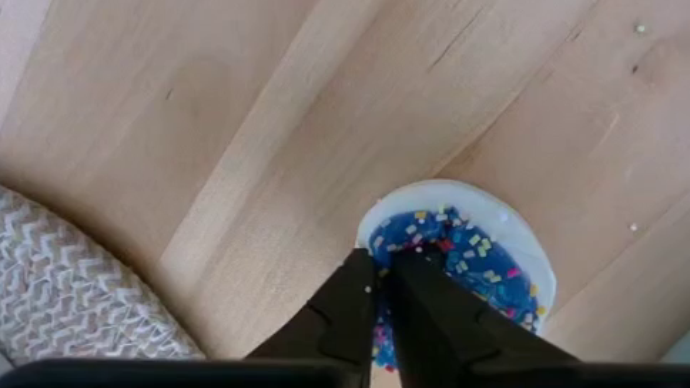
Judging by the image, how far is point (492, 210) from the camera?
4.08 inches

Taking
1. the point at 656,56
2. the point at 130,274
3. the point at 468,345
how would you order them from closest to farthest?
the point at 468,345, the point at 656,56, the point at 130,274

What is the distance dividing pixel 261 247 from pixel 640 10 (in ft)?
0.314

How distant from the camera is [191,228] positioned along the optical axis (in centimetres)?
11.3

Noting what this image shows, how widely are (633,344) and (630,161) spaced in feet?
0.170

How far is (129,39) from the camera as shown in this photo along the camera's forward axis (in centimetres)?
9.6

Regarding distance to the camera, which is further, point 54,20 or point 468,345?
point 54,20

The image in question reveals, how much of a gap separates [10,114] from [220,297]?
0.065 m

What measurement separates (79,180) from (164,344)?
4.7 centimetres

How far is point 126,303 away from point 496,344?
9.3cm

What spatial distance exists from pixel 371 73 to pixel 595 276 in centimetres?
7.4

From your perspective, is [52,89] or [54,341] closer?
[52,89]

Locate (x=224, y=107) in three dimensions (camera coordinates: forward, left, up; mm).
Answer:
(101, 27, 19)

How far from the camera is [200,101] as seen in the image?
10.1 cm

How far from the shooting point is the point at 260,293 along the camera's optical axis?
0.120 meters

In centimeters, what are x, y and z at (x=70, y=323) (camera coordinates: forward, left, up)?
(11.9, 7.2, -3.4)

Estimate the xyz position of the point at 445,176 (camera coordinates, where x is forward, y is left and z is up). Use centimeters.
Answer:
(10.5, -2.3, 0.4)

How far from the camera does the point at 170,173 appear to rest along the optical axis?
0.353ft

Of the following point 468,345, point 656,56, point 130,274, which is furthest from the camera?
point 130,274

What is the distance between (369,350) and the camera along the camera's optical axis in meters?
0.065

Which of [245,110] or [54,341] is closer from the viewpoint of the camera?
[245,110]

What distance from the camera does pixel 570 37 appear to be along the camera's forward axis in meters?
0.092

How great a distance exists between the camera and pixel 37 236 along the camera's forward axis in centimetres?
10.9
